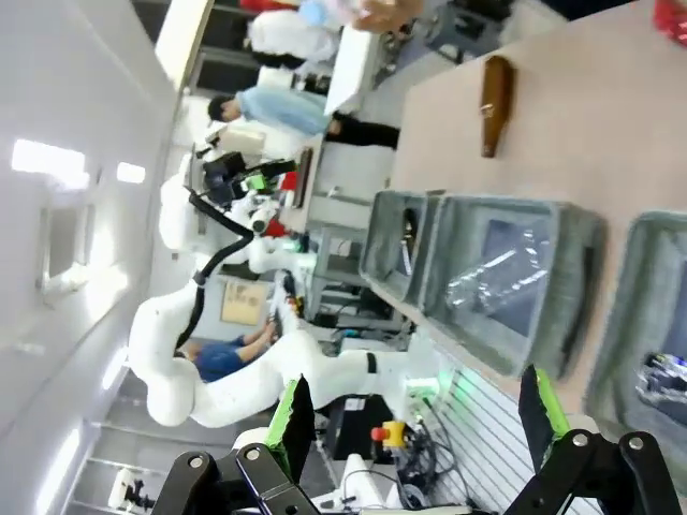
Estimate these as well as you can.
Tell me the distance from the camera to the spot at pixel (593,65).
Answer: around 1.3 feet
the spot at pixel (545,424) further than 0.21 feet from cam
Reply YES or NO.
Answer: YES
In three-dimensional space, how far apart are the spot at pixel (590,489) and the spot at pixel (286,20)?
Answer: around 12.2 feet
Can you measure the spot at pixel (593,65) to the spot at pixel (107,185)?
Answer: around 12.4 feet
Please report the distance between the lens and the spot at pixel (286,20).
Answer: around 9.8 feet
